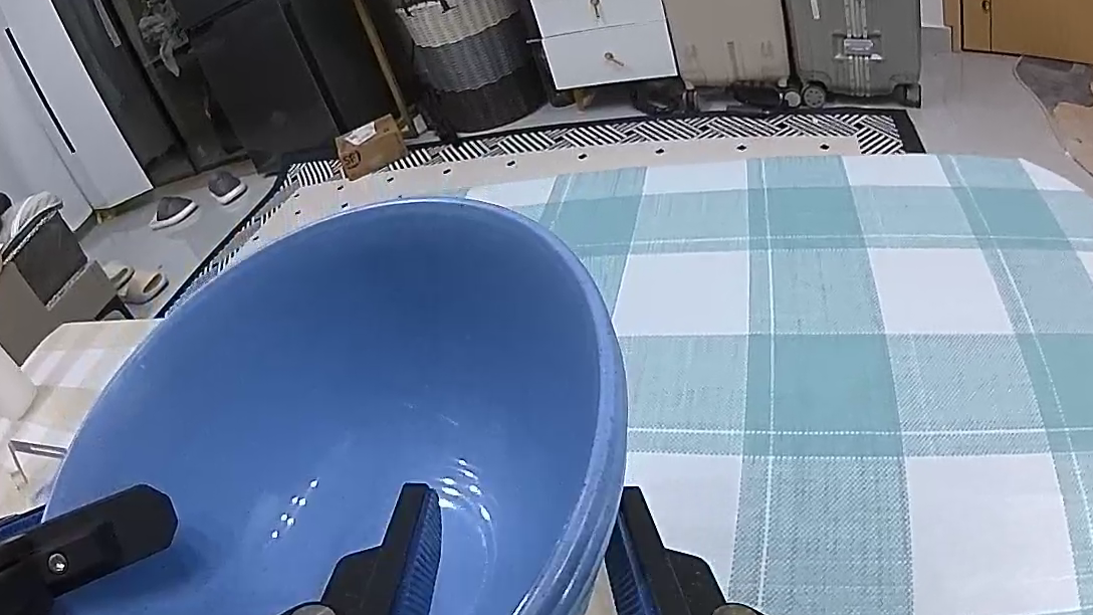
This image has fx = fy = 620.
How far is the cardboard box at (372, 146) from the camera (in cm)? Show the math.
Real size ≈ 20.8 cm
Edge pixels: (340, 161), (402, 133)
Apparent size = √((402 − 340)² + (161 − 133)²) = 68 px
Distance = focal length × real size ÷ apparent size = 620 × 20.8 ÷ 68 = 189.6 cm
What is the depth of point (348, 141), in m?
1.78
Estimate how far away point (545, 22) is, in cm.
146.7
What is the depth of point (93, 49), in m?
2.00
